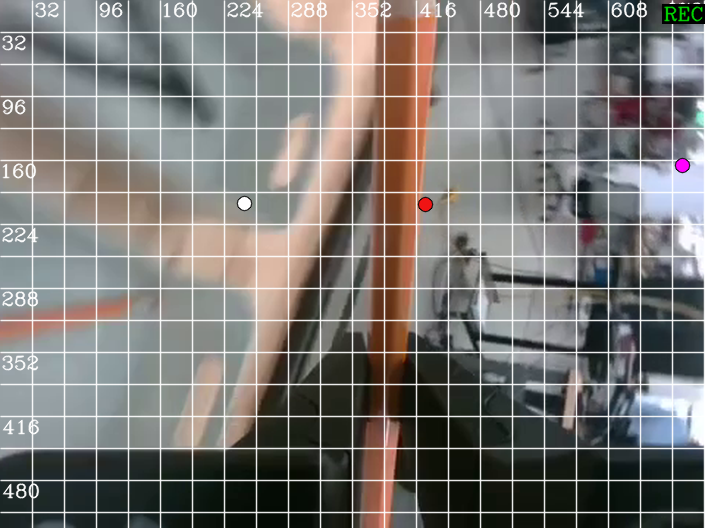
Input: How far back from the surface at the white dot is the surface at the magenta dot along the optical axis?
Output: About 4.97m.
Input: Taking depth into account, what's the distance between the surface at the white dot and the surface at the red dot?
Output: About 2.64m.
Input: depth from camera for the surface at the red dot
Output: About 2.90m.
